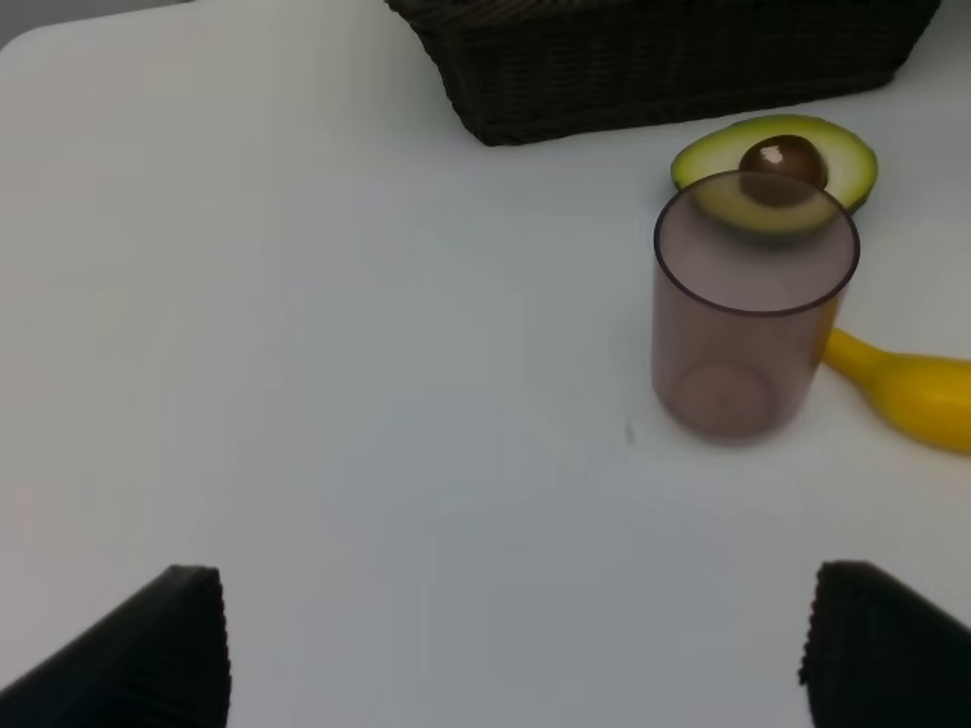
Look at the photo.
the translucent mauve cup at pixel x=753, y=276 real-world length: 102 mm
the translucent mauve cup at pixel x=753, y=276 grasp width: 63 mm
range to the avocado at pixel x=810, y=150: 413 mm
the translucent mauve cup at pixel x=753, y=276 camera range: 344 mm
